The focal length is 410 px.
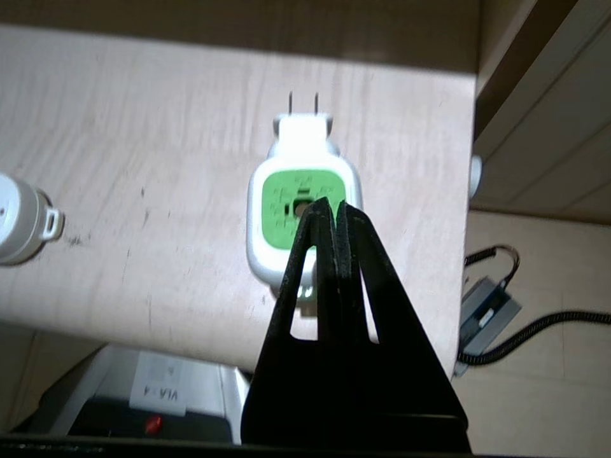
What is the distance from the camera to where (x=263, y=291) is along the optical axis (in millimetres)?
252

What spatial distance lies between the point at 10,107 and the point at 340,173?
0.26m

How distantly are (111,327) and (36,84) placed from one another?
0.599 feet

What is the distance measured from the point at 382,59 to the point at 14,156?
0.26m

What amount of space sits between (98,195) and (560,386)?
1.06 m

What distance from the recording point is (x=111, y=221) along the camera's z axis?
26.5cm

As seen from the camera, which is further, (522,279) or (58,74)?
(522,279)

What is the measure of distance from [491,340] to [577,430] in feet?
0.85

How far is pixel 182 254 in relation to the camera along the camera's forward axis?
25.9 centimetres

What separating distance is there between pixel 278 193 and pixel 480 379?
3.185 ft

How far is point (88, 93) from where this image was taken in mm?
286

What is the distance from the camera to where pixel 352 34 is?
291mm

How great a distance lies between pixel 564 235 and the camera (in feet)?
3.38

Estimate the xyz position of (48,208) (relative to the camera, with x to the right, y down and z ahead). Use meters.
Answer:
(-0.167, -0.013, 0.262)

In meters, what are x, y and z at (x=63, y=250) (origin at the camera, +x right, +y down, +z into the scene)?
(-0.157, 0.014, 0.261)

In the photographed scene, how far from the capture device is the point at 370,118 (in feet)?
0.90

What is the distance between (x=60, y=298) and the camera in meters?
0.26

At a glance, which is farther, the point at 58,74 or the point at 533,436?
the point at 533,436

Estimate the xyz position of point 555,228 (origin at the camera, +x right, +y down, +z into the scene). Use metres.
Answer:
(0.626, -0.002, 1.037)

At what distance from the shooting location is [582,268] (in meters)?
1.01

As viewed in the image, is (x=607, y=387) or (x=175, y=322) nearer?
(x=175, y=322)
